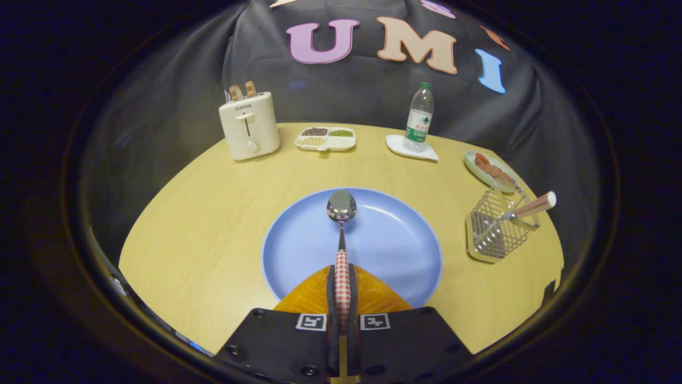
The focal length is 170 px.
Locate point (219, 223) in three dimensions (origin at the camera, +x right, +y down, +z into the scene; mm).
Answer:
(-199, 44, 223)

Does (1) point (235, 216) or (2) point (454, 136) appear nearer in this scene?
(1) point (235, 216)

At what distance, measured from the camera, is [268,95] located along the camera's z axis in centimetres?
28.5

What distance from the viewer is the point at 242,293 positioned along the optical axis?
0.147m

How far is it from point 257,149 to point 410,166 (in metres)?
0.355

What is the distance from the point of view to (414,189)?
12.14 inches

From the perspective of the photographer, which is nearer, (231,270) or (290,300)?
(290,300)

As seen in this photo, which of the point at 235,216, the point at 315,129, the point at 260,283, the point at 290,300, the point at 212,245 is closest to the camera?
the point at 290,300

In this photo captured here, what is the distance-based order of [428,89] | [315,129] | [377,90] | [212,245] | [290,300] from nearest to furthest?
[290,300] < [212,245] < [428,89] < [315,129] < [377,90]

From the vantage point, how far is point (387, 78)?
51.0cm

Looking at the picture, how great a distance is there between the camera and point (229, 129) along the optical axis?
0.290m

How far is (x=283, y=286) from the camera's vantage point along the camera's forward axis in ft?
0.492

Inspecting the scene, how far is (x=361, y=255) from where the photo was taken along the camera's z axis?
0.639 feet

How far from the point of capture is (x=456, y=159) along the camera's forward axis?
1.442 ft

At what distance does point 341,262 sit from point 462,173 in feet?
1.393

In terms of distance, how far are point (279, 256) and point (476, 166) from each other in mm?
491

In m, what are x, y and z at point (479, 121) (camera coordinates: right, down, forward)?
(0.615, -0.406, 0.539)

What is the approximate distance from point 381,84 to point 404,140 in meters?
0.337

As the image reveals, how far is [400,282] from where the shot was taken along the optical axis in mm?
164

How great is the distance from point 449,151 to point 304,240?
1.756ft

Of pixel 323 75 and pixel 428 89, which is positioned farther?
pixel 323 75

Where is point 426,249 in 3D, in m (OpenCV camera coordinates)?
(0.098, 0.070, 0.186)

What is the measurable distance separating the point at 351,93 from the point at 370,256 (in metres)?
0.684
